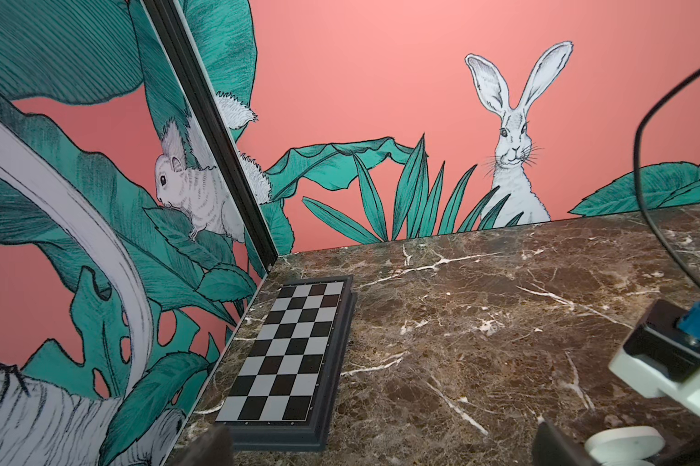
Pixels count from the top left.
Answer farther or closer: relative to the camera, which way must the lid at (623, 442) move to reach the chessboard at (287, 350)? Farther.
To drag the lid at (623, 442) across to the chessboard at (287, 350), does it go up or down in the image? Up.
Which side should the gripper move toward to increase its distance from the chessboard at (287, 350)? Right.
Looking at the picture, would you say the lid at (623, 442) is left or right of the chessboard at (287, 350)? Right.
